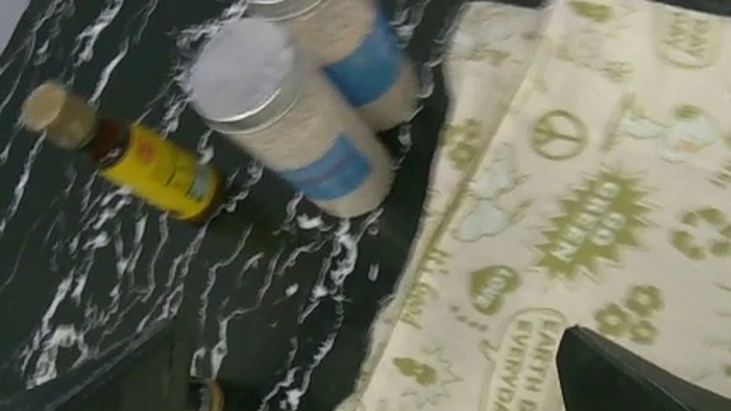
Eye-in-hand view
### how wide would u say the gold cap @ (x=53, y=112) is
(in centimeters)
3.9 centimeters.

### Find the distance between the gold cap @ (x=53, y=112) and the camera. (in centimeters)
36.1 centimeters.

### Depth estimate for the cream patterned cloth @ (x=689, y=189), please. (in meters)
0.352 meters.

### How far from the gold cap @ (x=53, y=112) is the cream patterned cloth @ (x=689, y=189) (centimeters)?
34.2 centimeters.

